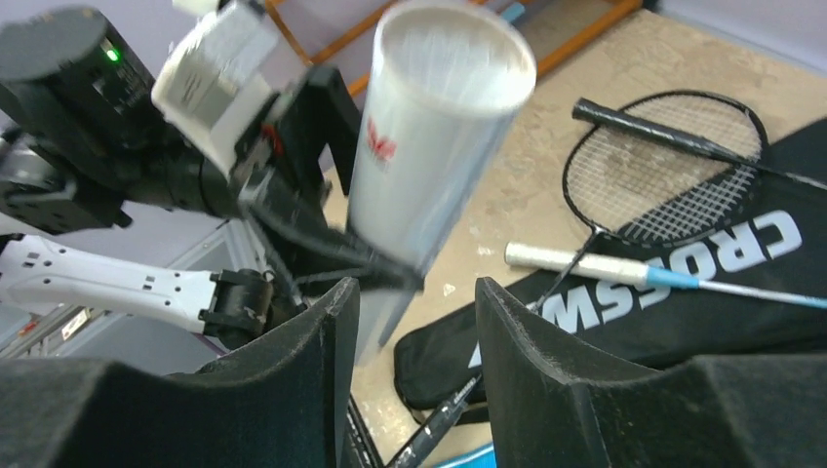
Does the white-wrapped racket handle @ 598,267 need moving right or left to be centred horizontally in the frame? left
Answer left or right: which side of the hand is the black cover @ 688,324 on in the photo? right
